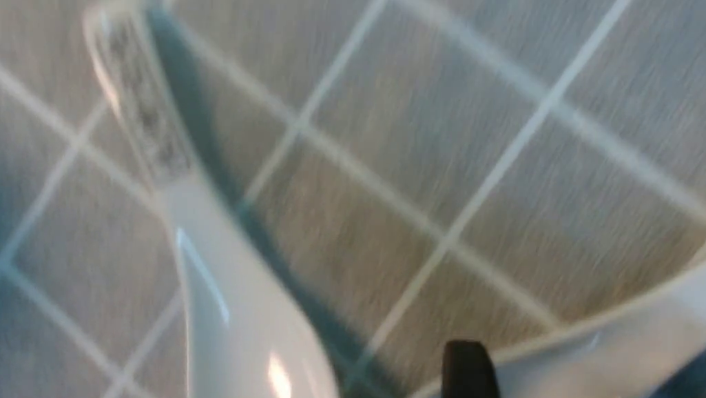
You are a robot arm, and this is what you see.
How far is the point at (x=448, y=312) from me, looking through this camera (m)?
~0.15 m
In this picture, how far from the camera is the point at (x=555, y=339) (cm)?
~14 cm
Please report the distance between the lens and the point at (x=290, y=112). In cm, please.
~16 cm
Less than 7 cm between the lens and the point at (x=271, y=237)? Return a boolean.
false
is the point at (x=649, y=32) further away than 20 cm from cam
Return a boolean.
false
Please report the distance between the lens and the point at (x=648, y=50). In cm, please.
~14 cm
